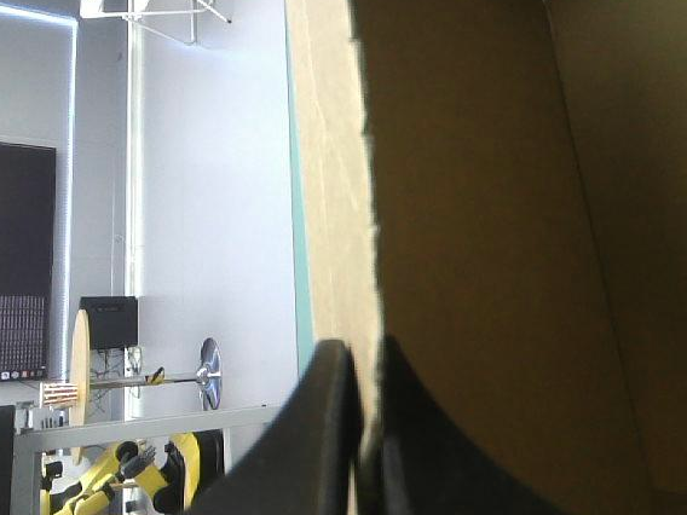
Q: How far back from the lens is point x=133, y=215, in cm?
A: 407.3 cm
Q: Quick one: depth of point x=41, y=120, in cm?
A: 387.0 cm
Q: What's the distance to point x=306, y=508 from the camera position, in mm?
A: 66 mm
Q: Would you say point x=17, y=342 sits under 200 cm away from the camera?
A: no
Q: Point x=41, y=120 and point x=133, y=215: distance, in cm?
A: 82.2 cm
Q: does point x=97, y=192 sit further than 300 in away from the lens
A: no
